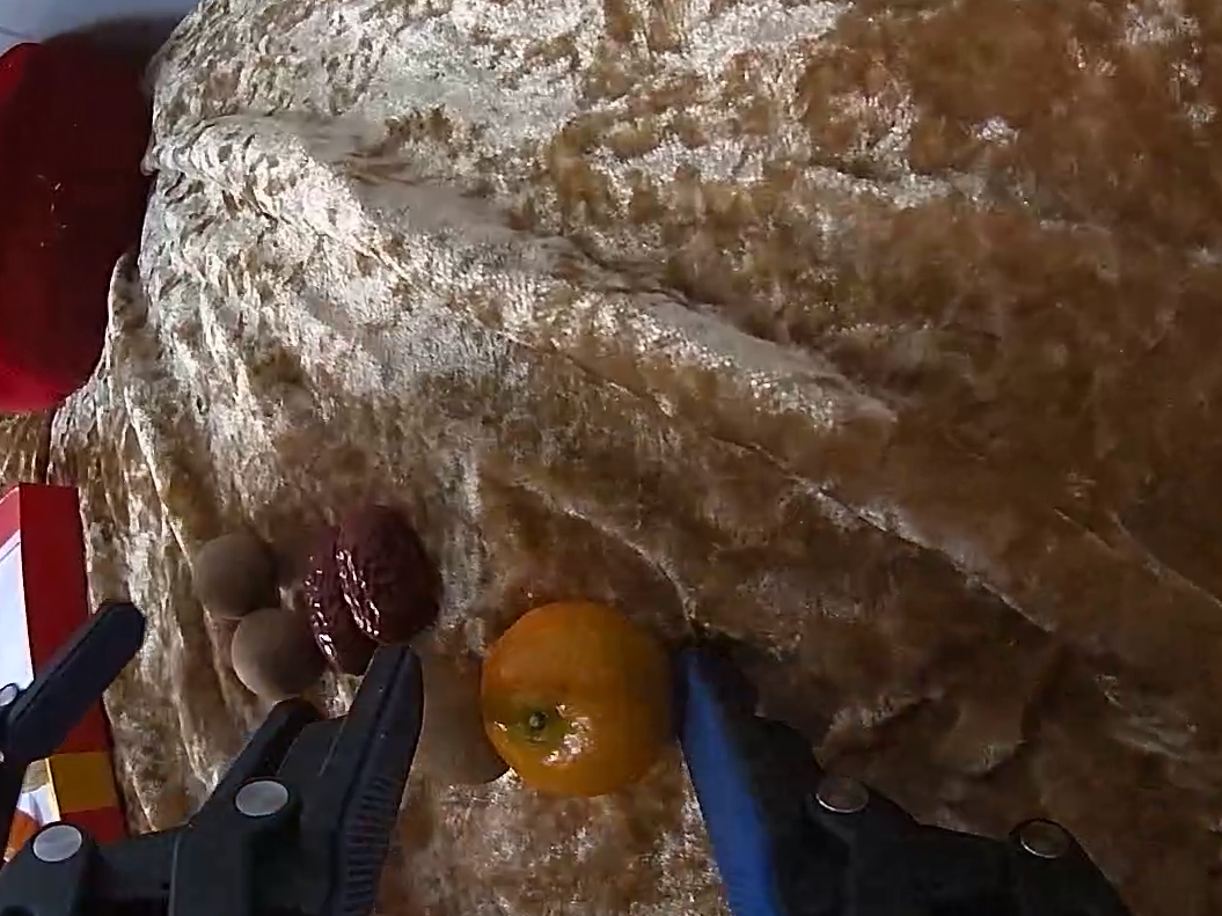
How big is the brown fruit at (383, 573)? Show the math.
Actual size ≈ 2.9 cm
Opposite edges: (353, 512), (415, 635)
Size in pixels = √((415 − 353)² + (635 − 512)²) = 138 px
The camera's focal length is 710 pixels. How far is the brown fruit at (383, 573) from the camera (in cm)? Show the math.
Distance = focal length × actual size ÷ size in pixels = 710 × 2.9 ÷ 138 = 14.9 cm
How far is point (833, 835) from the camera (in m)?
0.07
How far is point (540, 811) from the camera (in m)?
0.13
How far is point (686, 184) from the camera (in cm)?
10.4
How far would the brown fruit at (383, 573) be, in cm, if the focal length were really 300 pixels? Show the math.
Distance = focal length × actual size ÷ size in pixels = 300 × 2.9 ÷ 138 = 6.3 cm
